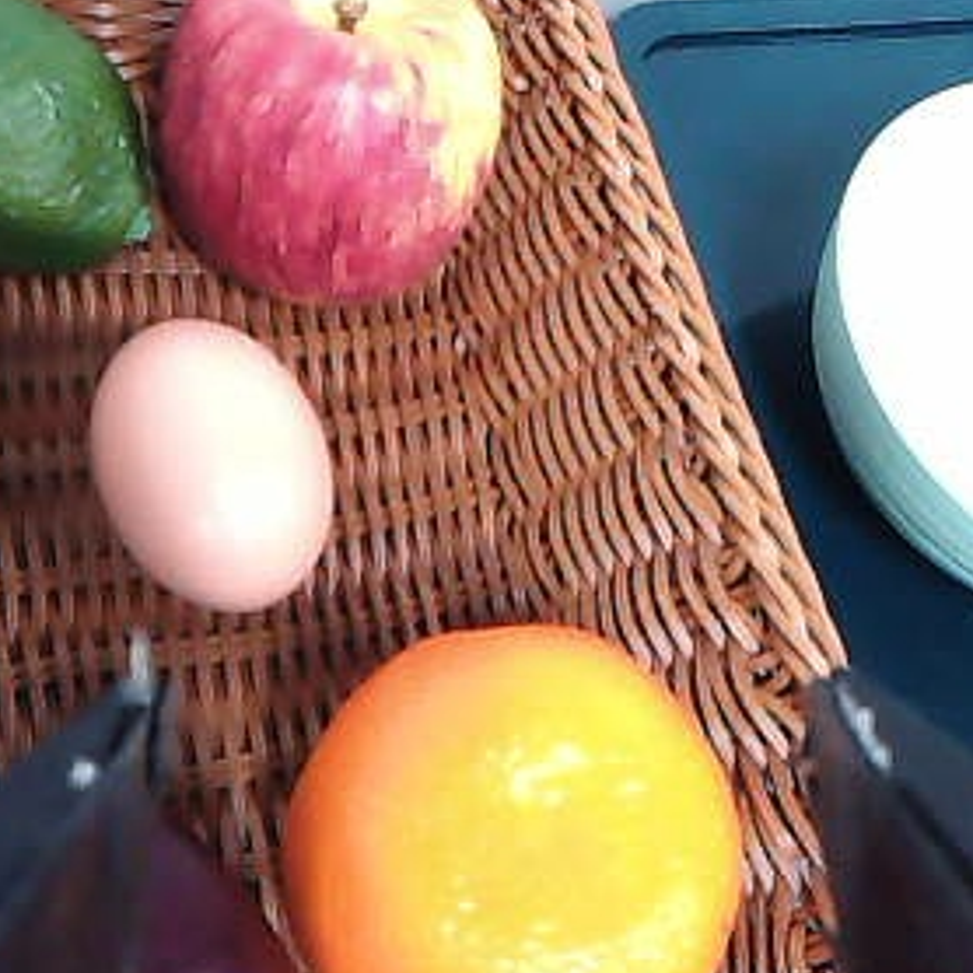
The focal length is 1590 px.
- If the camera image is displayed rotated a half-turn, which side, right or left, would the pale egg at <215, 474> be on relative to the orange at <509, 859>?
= right
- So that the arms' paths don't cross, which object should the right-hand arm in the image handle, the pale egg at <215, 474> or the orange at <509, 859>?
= the orange
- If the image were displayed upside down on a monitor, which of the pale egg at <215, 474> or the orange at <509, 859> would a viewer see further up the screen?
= the orange
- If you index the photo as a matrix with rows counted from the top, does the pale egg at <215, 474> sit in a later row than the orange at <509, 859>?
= no
